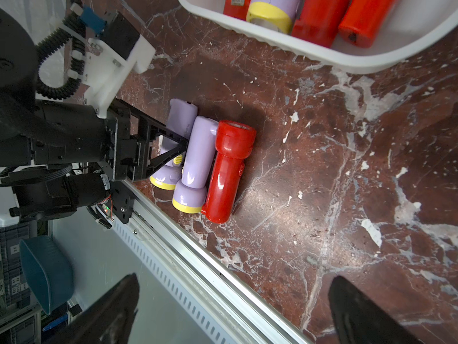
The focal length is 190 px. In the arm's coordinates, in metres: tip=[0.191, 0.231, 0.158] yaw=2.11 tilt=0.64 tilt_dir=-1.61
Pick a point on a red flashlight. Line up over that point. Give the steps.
Red flashlight: pixel (235, 136)
Where the gripper would land: (302, 204)
Offset right in the picture: about -0.065 m
Offset up in the picture: about 0.071 m
Picture right, in the arm's axes = (cos(yaw), sin(yaw)) = (cos(2.11), sin(2.11)) = (-0.513, 0.858)
Picture up, in the arm's axes = (-sin(yaw), cos(yaw)) = (-0.858, -0.513)
Move = offset right * picture right + offset up * picture up = -0.065 * (-0.513, 0.858) + 0.071 * (-0.858, -0.513) = (-0.028, -0.092) m
Goal = tip + move = (0.191, 0.231) + (-0.028, -0.092) = (0.163, 0.139) m
Length of the move = sqrt((-0.028)^2 + (-0.092)^2) = 0.096 m
Lined up to begin with (within 0.02 m)? 0.096 >= 0.02, so no
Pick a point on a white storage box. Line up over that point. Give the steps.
White storage box: pixel (420, 20)
Where the gripper would land: (302, 204)
Offset right in the picture: about 0.084 m
Offset up in the picture: about 0.155 m
Picture right, in the arm's axes = (cos(yaw), sin(yaw)) = (cos(2.11), sin(2.11)) = (-0.513, 0.858)
Picture up, in the arm's axes = (-sin(yaw), cos(yaw)) = (-0.858, -0.513)
Move = offset right * picture right + offset up * picture up = 0.084 * (-0.513, 0.858) + 0.155 * (-0.858, -0.513) = (-0.176, -0.007) m
Goal = tip + move = (0.191, 0.231) + (-0.176, -0.007) = (0.015, 0.224) m
Length of the move = sqrt((-0.176)^2 + (-0.007)^2) = 0.176 m
Lined up to begin with (within 0.02 m)? 0.176 >= 0.02, so no
